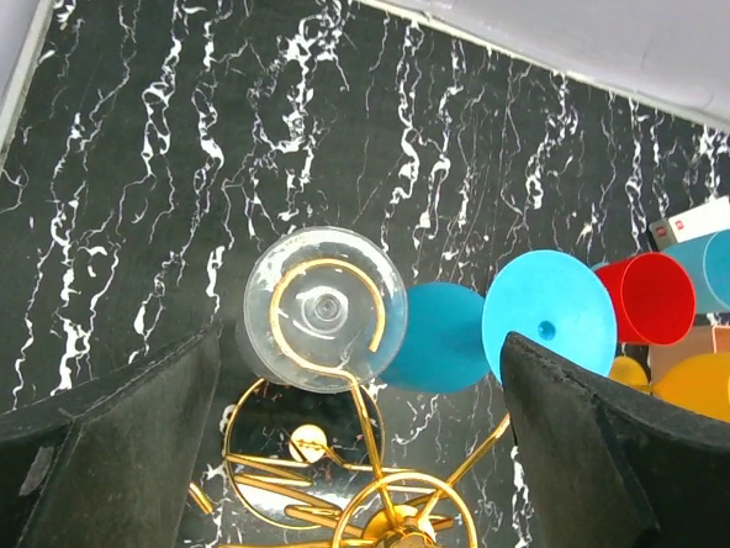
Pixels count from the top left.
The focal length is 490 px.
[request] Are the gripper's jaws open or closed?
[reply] They are open.
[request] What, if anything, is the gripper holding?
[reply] The gripper isn't holding anything.
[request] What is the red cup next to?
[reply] The red cup is next to blue cups.
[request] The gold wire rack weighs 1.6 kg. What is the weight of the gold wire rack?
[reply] 1.6 kg
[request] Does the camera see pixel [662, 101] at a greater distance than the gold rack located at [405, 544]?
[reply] yes
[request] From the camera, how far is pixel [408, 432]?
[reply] about 50.9 centimetres
